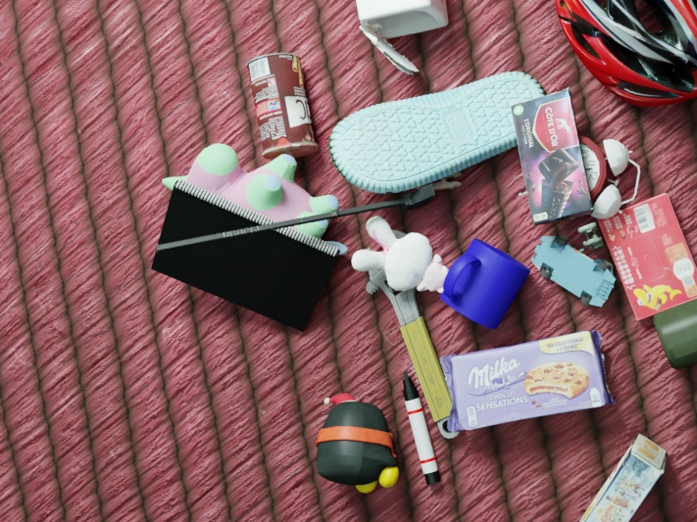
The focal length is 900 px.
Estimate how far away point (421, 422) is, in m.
1.133
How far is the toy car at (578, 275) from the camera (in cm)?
109.6
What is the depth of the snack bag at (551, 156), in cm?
105.8
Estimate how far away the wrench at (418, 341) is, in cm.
114.2
